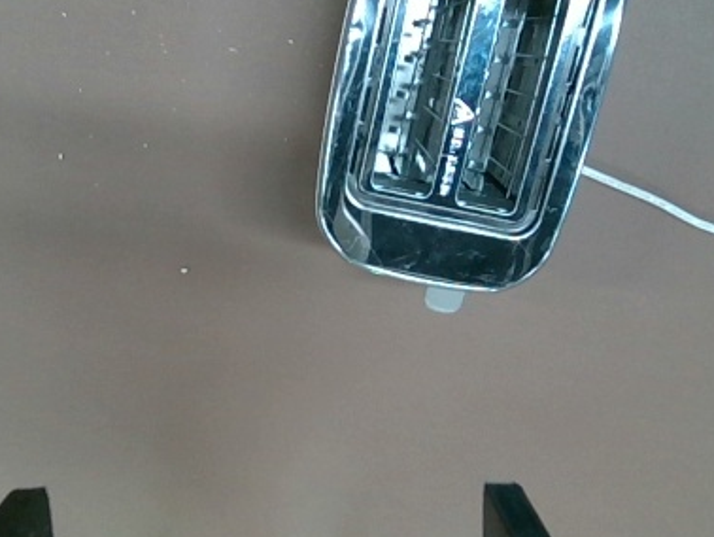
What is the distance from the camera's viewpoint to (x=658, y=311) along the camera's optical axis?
0.65 m

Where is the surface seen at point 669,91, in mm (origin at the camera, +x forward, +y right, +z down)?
(595, 251, -143)

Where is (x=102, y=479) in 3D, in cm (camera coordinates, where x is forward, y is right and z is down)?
(70.5, -24.7, 20.4)

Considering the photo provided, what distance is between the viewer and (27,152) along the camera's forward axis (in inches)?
23.88

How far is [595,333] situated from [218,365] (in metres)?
0.34

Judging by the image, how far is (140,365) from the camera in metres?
0.67

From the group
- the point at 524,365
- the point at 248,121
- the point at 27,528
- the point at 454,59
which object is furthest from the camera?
the point at 524,365

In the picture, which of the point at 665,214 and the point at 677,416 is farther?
the point at 677,416

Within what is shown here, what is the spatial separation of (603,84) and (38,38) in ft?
1.45

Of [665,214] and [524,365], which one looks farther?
[524,365]

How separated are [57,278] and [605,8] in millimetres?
495

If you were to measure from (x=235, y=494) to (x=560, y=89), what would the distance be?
1.610ft

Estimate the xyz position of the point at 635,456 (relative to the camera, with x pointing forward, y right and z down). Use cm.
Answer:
(69.7, 25.6, 17.3)

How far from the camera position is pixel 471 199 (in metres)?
0.45

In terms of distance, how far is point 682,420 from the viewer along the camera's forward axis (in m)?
0.69

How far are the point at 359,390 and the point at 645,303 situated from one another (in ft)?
0.86

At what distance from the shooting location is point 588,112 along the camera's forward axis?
42.3cm

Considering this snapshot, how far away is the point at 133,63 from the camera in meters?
0.58

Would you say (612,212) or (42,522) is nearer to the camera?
(42,522)

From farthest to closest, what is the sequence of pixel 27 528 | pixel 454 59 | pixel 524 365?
1. pixel 524 365
2. pixel 454 59
3. pixel 27 528

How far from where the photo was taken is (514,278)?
1.496 ft

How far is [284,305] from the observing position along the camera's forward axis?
25.63 inches

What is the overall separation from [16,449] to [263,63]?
0.44 m
